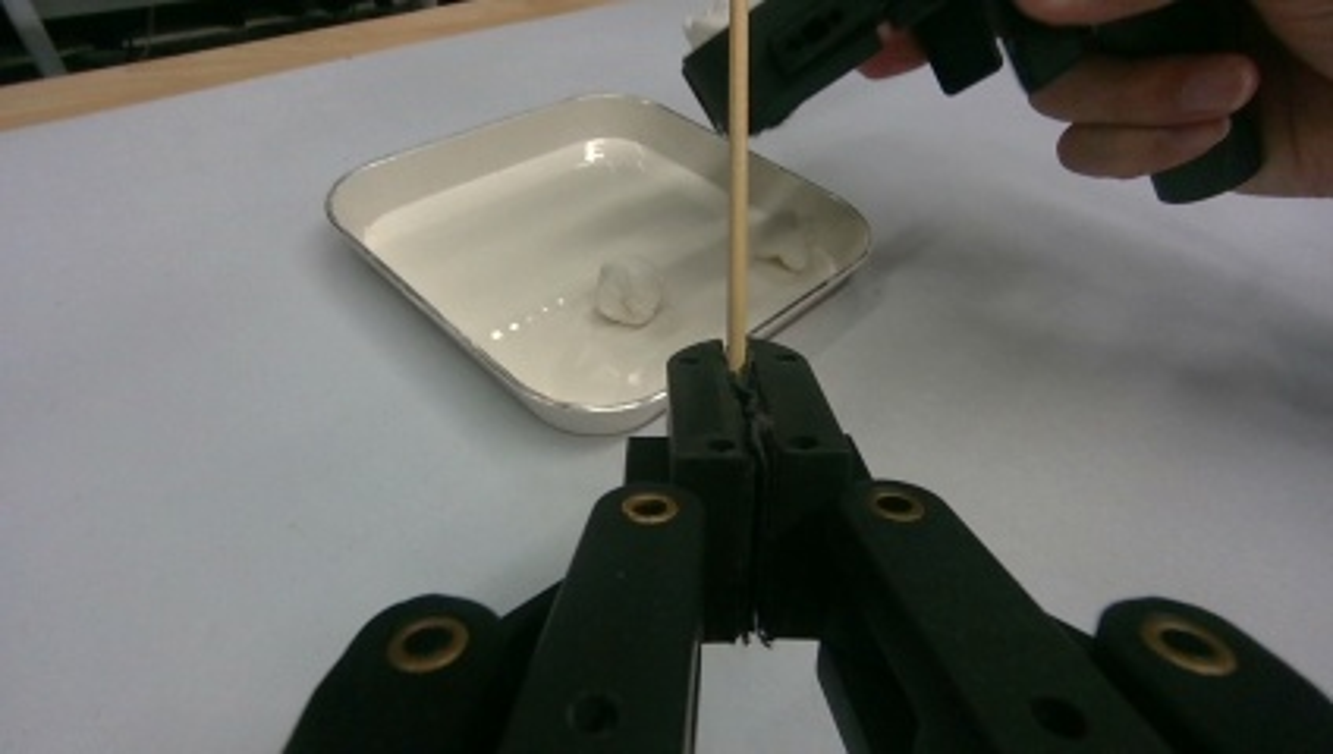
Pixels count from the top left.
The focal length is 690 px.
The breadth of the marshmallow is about two centimetres.
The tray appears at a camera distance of twenty-seven centimetres.
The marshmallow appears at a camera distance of twenty-three centimetres.
